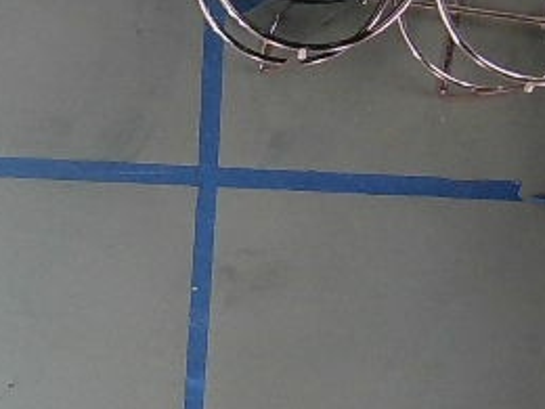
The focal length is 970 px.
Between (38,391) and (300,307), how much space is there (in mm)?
138

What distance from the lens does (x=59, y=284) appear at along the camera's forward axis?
47.1cm

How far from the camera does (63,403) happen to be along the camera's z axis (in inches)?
18.70

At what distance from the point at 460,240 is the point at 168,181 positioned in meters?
0.15

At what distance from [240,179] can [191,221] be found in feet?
0.10

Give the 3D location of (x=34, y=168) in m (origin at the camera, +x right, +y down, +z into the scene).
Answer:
(-0.116, -0.018, 0.466)

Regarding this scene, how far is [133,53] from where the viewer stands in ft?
1.54

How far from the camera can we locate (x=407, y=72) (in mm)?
484

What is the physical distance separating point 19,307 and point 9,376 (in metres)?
0.04

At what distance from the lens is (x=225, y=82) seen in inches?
18.68

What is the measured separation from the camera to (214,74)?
474 millimetres

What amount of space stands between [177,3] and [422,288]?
0.18 metres

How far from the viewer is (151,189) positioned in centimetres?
47.4

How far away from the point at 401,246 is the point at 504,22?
11.8 cm

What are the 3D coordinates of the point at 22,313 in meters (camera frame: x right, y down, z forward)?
(-0.124, 0.054, 0.470)

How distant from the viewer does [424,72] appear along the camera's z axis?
48.5 cm

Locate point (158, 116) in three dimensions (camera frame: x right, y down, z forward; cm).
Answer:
(-5.6, -4.3, 47.2)

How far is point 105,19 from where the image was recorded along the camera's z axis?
18.36 inches
